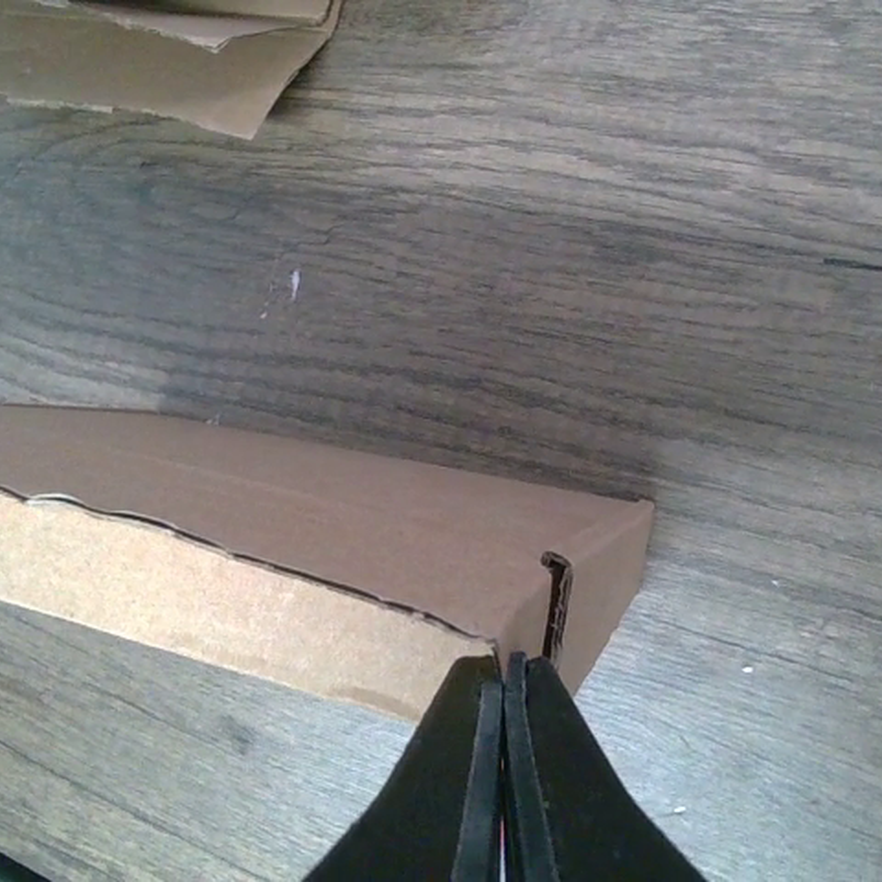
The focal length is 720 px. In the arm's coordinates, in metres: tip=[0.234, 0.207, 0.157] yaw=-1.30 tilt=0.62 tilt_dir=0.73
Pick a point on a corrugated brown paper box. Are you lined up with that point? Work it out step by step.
Corrugated brown paper box: pixel (54, 63)
Spot straight below the gripper: (577, 639)
Error right in the image ≈ -0.224 m
Error up in the image ≈ 0.209 m
Image right, in the arm's axes = (cos(yaw), sin(yaw)) = (cos(-1.30), sin(-1.30)) = (0.267, -0.964)
Image up, in the arm's axes = (-sin(yaw), cos(yaw)) = (0.964, 0.267)
Move = error right × image right + error up × image up = -0.224 × (0.267, -0.964) + 0.209 × (0.964, 0.267) = (0.142, 0.272) m
Goal = tip + move = (0.234, 0.207) + (0.142, 0.272) = (0.376, 0.479) m
Distance to move = √(0.142² + 0.272²) = 0.307 m
Lined up (within 0.02 m)? 0.307 ≥ 0.02, so no
